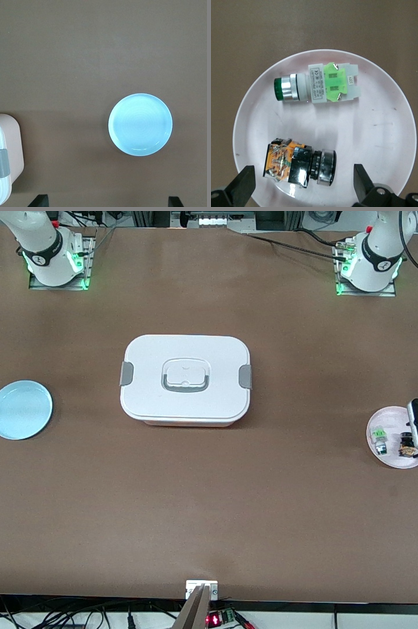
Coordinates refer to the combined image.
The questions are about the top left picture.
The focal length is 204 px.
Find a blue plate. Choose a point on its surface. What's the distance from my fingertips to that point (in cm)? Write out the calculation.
Where the fingertips would meet: at (110, 201), depth ≈ 16.4 cm
Blue plate: at (140, 124), depth ≈ 59.7 cm
Forward = object depth - fingertip depth = 59.7 - 16.4 = 43.3 cm
Right of the fingertips ≈ 6.2 cm
Down from the fingertips ≈ -6.6 cm
Straight-line distance = sqrt(forward^2 + right^2 + down^2) = sqrt(43.3^2 + 6.2^2 + (-6.6)^2) = 44.2 cm
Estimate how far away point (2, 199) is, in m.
0.475
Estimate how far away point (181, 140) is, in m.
0.617
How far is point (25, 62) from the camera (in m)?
0.563
